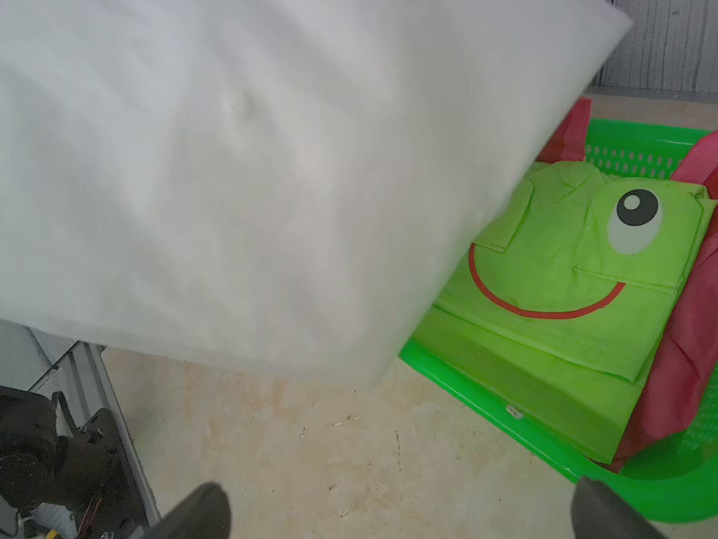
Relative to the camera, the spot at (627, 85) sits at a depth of 45.3 cm.
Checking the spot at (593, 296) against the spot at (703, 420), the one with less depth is the spot at (703, 420).
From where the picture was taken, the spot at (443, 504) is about 30.3 cm away.
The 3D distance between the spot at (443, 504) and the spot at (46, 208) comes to 30.8 cm.
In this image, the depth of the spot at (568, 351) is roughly 28.2 cm.
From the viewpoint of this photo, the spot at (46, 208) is 14.1 cm away.
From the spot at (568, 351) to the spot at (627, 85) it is 37.6 cm.
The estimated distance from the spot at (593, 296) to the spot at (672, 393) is 8.1 cm.
